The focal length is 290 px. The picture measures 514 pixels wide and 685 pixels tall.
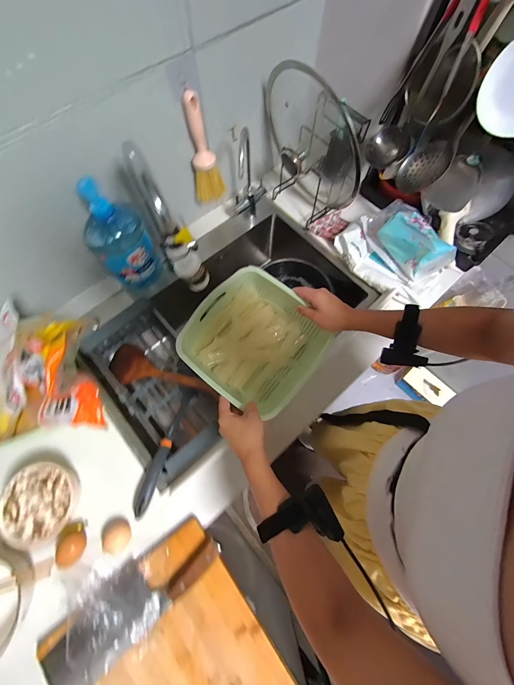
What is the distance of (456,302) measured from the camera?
2.862ft

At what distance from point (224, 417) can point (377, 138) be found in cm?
66.2

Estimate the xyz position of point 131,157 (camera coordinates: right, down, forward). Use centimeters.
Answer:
(-17.6, -26.1, 40.2)

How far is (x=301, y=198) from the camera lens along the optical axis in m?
0.82

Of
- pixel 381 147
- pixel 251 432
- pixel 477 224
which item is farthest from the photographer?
pixel 477 224

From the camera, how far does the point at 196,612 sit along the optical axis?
18.68 inches

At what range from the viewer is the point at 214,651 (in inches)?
18.11

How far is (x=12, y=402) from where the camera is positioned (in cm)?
49.4

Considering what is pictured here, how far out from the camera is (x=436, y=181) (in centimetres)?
58.2

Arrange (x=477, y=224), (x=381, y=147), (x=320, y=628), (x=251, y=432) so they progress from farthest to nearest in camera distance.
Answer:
1. (x=477, y=224)
2. (x=381, y=147)
3. (x=251, y=432)
4. (x=320, y=628)

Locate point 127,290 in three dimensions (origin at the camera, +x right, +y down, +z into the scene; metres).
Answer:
(-0.321, -0.128, 0.707)

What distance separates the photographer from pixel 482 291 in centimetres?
81.7

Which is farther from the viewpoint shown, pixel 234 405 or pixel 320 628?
pixel 234 405

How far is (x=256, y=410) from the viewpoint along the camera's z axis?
1.519ft

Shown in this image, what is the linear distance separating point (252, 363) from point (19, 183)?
537 mm

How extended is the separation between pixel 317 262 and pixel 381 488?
1.939 ft

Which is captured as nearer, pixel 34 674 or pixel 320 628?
pixel 320 628

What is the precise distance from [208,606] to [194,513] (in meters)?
0.14

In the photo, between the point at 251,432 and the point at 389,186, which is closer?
the point at 251,432

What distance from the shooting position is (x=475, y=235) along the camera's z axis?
27.32 inches

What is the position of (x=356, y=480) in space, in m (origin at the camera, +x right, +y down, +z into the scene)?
(0.157, 0.219, 0.451)

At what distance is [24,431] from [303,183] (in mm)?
865

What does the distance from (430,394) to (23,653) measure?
143.6cm
